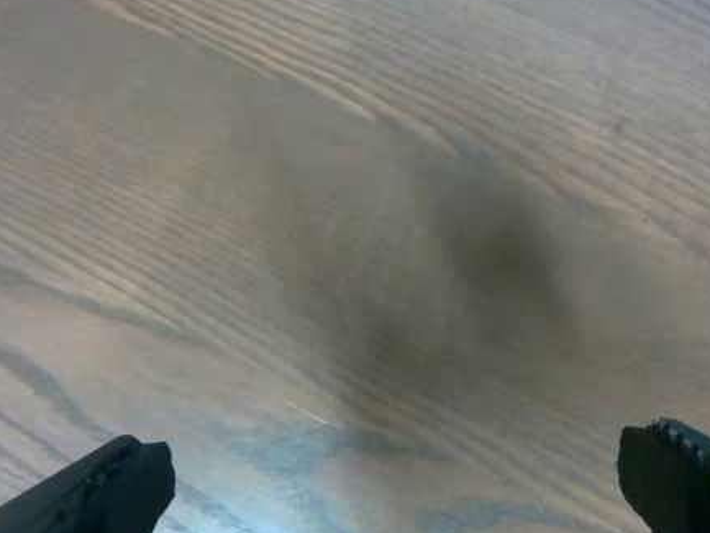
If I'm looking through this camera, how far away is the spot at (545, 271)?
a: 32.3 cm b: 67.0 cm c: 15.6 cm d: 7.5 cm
a: 32.3 cm
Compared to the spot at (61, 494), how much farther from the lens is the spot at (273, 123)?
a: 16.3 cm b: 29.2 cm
b: 29.2 cm
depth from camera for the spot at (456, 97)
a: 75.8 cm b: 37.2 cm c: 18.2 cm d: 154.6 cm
b: 37.2 cm
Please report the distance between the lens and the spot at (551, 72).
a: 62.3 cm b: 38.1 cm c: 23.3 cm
b: 38.1 cm
